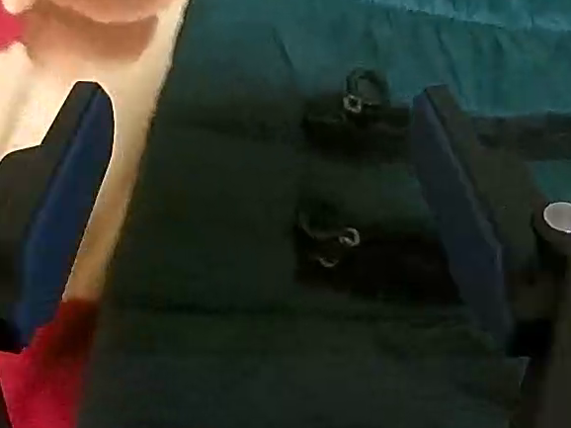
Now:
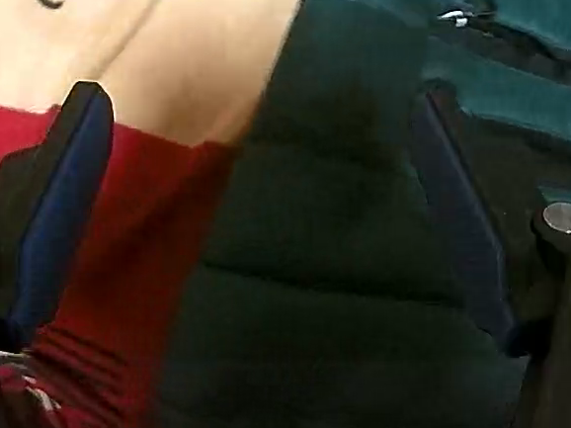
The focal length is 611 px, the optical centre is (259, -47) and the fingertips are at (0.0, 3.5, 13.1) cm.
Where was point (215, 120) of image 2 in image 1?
[79, 269]
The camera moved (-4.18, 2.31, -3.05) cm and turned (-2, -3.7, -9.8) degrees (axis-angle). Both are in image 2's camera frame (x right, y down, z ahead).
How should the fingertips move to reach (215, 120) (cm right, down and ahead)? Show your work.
Match in image 1: (79, 269)
Lens distortion: too large to triangulate
Estimated depth: about 19.3 cm
Right of the camera = (x - centre x) * depth / focal length = (215 - 259) * 19.3 / 611 = -1.4 cm
Down from the camera = (y - centre y) * depth / focal length = (120 - (-47)) * 19.3 / 611 = 5.3 cm
From the fingertips = (right, down, depth) - fingertips = (-1.4, 5.3, 19.3) - (0.0, 3.5, 13.1) = (-1.4, 1.8, 6.2) cm
Would the fingertips close on that exact spot? no
